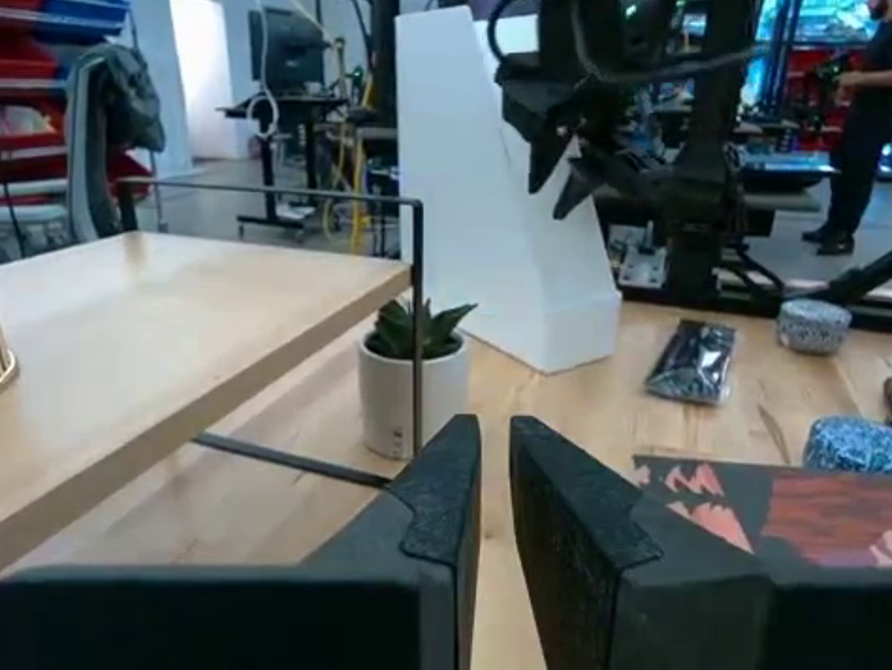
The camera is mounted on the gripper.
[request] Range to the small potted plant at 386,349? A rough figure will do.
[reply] around 413 mm
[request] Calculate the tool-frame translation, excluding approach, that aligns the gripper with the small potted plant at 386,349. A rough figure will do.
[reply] left by 50 mm, down by 93 mm
